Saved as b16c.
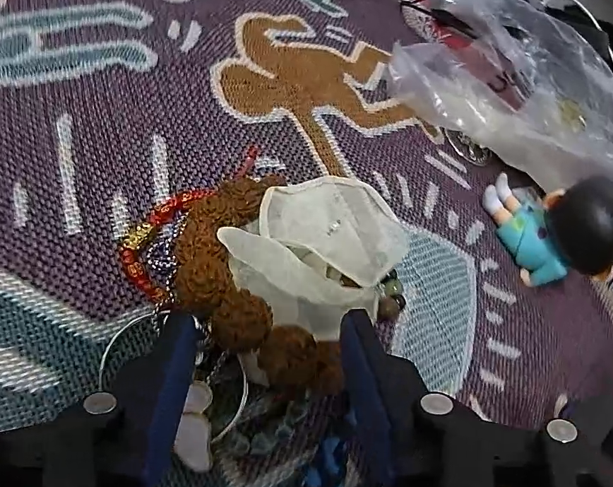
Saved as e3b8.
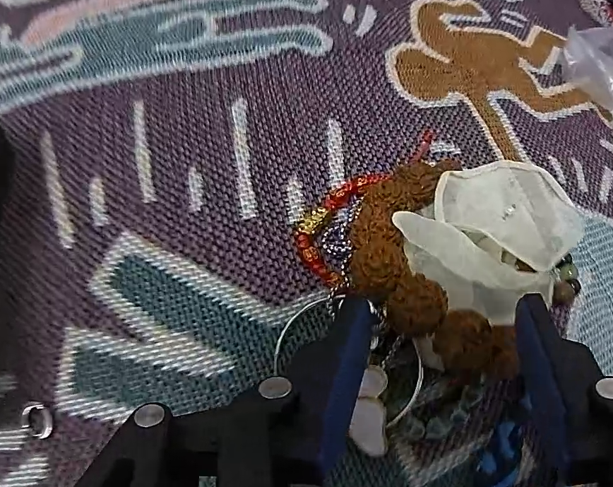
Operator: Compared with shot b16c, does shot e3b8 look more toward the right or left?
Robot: left
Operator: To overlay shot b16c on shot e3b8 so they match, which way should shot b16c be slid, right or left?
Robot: right
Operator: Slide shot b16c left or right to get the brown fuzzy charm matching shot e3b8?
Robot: right
